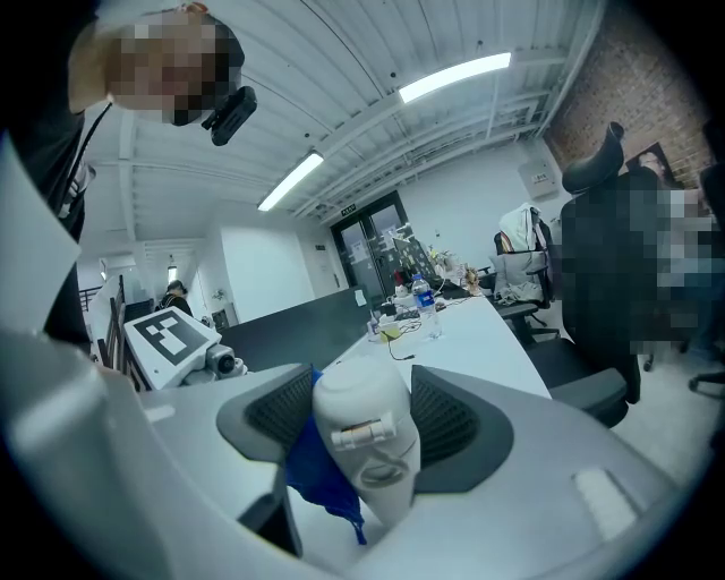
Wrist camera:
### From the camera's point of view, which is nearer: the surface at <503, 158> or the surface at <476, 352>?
the surface at <476, 352>

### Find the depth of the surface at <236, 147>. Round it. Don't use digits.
five feet

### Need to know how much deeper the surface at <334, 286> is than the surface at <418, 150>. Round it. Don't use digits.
five feet

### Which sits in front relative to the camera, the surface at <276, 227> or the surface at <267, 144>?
the surface at <267, 144>

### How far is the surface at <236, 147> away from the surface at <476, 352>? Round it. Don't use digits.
nine feet

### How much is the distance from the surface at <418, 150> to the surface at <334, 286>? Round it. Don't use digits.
ten feet

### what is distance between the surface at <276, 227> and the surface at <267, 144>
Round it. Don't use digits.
five feet

